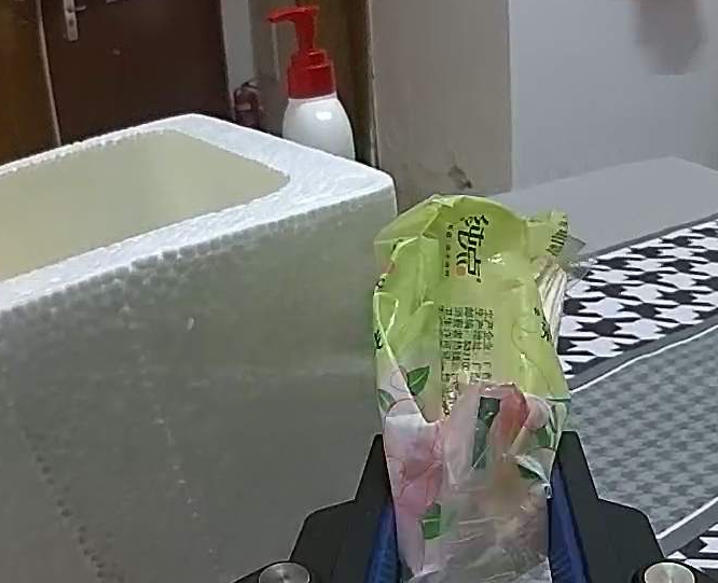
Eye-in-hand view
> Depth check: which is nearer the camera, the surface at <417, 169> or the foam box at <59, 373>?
The foam box at <59, 373>, by the look of it.
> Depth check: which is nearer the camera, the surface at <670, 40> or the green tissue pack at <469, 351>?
The green tissue pack at <469, 351>, by the look of it.
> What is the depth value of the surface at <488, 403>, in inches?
Close to 4.1 inches.
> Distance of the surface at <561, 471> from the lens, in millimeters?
It's 103 millimeters away.
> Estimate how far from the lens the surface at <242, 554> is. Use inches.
Its depth is about 6.6 inches.
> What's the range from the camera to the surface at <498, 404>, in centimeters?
Around 10.4 centimeters.
